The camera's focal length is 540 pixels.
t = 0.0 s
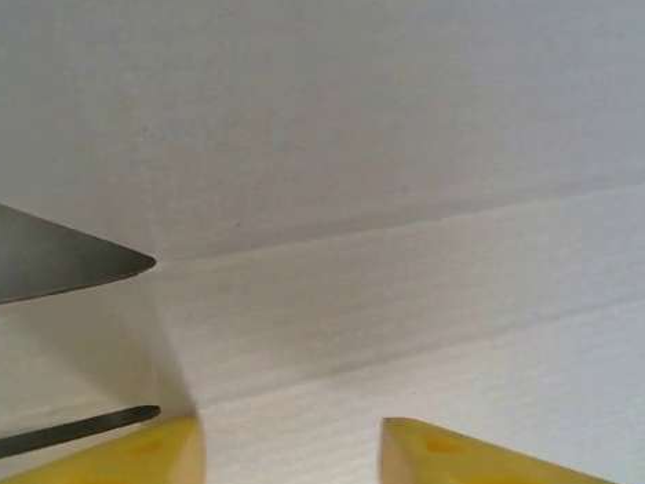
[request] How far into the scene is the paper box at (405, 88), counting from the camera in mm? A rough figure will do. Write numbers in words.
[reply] Ninety-six millimetres
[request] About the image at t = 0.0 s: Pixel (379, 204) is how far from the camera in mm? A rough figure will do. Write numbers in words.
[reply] One hundred four millimetres
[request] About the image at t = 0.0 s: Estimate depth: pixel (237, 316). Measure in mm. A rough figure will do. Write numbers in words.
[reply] One hundred millimetres
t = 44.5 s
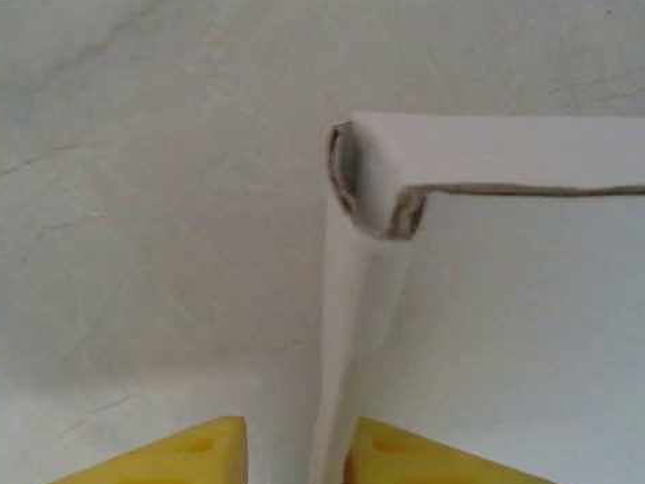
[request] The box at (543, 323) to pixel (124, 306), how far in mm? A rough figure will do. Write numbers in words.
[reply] Ninety-eight millimetres
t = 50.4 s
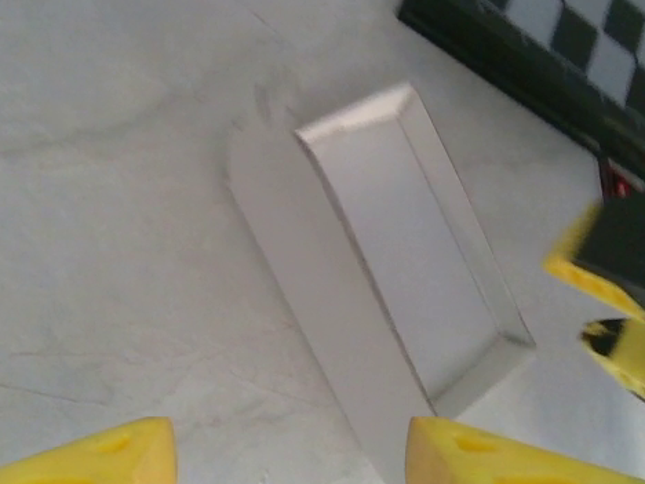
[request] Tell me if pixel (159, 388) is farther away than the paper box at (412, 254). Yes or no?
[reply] No
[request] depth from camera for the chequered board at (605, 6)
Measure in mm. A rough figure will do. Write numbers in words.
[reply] Four hundred eight millimetres
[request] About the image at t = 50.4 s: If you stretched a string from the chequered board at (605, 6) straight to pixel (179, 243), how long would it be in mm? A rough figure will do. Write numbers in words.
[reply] Three hundred fifty-three millimetres
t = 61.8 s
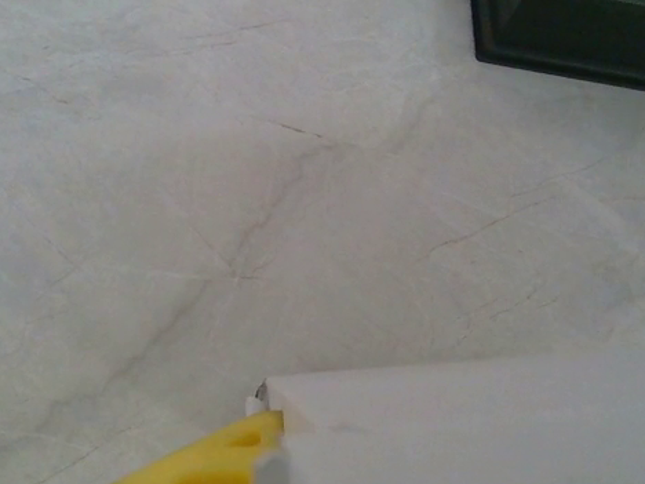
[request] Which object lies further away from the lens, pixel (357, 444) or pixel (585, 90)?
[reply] Pixel (585, 90)
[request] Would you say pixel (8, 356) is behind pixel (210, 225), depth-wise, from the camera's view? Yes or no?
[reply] No
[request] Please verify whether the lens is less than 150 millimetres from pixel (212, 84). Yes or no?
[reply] No
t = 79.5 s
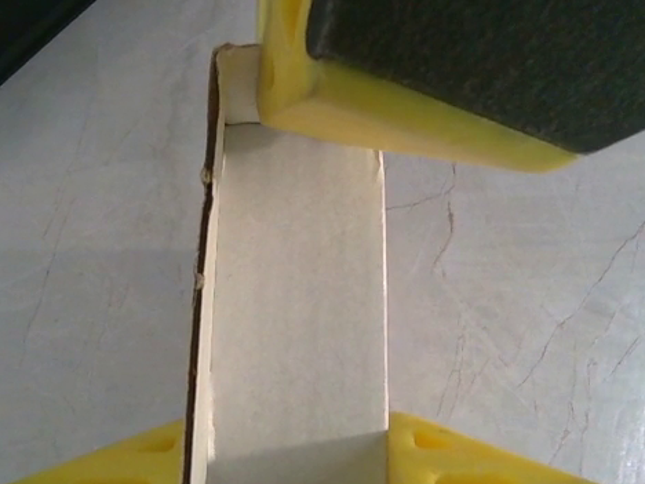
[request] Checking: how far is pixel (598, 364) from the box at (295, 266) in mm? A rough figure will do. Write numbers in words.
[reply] One hundred sixty-six millimetres
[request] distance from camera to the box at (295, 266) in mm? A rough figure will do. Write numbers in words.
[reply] Eighty-two millimetres
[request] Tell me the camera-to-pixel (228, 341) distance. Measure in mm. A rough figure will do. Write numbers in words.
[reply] Seventy-nine millimetres
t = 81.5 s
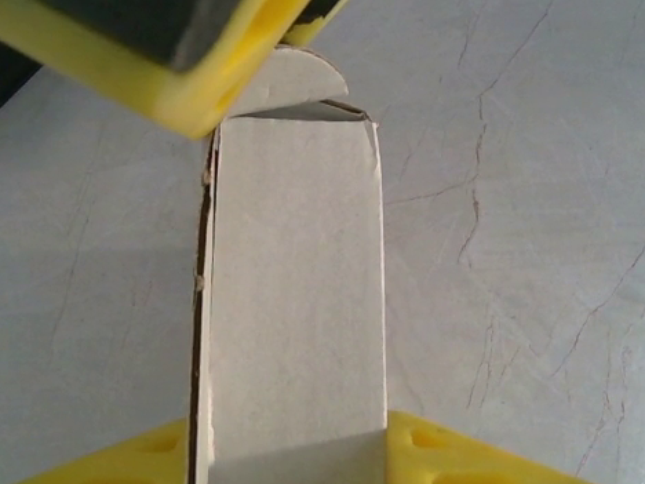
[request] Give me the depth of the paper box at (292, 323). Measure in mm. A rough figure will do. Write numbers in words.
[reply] Eighty-one millimetres
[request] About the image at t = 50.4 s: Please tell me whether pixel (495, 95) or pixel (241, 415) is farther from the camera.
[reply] Pixel (495, 95)
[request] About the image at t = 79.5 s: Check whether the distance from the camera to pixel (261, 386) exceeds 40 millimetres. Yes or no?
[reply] Yes
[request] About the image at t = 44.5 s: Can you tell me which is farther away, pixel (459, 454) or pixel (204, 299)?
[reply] Pixel (204, 299)
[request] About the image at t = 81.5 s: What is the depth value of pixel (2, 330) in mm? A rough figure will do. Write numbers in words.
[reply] Two hundred twenty-two millimetres
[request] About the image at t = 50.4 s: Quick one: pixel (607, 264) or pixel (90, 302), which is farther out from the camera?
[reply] Pixel (90, 302)
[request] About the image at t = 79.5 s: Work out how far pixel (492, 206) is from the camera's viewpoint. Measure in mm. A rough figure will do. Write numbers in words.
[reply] Two hundred eighteen millimetres
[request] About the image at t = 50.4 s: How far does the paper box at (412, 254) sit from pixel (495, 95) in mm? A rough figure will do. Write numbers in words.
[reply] One hundred forty-two millimetres
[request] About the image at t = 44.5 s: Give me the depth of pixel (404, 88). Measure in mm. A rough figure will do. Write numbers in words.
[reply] One hundred twenty-nine millimetres
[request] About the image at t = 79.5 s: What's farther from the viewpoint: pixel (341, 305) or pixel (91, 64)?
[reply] Pixel (91, 64)
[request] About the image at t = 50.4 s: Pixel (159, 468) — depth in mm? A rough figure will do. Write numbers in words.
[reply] Eighty-one millimetres
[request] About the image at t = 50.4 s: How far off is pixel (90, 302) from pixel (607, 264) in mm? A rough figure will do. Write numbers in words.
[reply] Two hundred forty-eight millimetres
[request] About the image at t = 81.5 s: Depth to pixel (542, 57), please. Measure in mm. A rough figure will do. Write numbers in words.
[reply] Two hundred twenty-three millimetres
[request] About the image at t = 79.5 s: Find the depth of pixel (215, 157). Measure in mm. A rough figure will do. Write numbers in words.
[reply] Eighty-one millimetres
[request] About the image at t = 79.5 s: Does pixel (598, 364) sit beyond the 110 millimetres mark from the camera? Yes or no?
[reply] Yes
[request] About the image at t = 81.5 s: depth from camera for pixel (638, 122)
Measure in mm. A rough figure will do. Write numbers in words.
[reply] Two hundred fourteen millimetres
